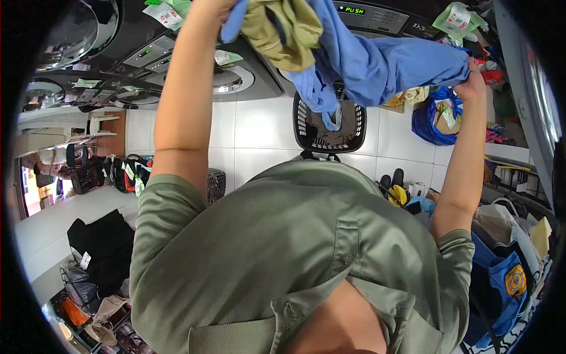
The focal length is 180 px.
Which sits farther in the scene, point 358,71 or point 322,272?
point 358,71

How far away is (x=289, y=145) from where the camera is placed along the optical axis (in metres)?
1.443

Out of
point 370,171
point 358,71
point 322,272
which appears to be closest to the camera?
point 322,272

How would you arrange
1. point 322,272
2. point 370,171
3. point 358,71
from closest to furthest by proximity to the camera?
point 322,272 → point 358,71 → point 370,171

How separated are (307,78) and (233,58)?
1.621ft

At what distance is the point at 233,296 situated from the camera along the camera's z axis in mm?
127

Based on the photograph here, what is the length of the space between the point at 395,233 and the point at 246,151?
141.0 cm

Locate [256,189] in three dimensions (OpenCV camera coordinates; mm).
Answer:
(-40, 8, 213)

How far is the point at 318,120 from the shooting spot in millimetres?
1019

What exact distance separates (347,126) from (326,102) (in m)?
0.695

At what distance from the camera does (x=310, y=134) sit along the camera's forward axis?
3.663 feet

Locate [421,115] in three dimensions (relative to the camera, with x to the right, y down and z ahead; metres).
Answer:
(1.021, -0.520, 1.067)

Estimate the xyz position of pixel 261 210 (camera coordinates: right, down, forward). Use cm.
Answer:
(-3.1, 3.0, 19.0)

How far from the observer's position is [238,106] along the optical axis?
138.5 centimetres

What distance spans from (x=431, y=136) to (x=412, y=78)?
1178 millimetres

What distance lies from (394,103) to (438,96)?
0.381 m

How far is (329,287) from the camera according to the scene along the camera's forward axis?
0.444ft

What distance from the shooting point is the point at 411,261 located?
0.167 metres

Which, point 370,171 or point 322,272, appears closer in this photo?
point 322,272

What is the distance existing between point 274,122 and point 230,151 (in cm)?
44.6

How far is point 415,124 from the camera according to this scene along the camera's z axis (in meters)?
1.167

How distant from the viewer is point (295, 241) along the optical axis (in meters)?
0.178
